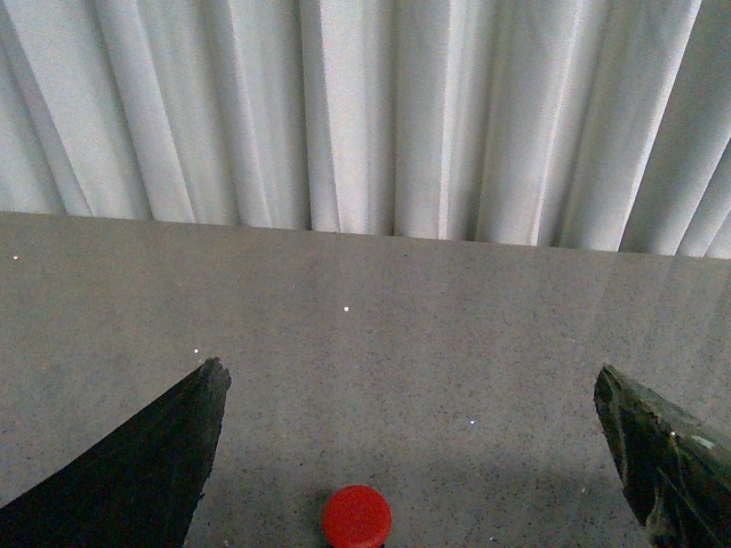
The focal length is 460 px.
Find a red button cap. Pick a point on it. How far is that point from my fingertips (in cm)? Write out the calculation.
Where the fingertips would meet: pixel (405, 376), depth ~ 10.2 cm
Red button cap: pixel (356, 522), depth ~ 24.6 cm
Ahead = object depth - fingertip depth = 24.6 - 10.2 = 14.4 cm
Right of the fingertips ~ -1.3 cm
Down from the fingertips ~ 11.0 cm
Straight-line distance = sqrt(ahead**2 + right**2 + down**2) = sqrt(14.4**2 + (-1.3)**2 + 11.0**2) = 18.2 cm
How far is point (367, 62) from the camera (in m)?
0.587
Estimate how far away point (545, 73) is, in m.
0.549
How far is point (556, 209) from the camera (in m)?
0.681
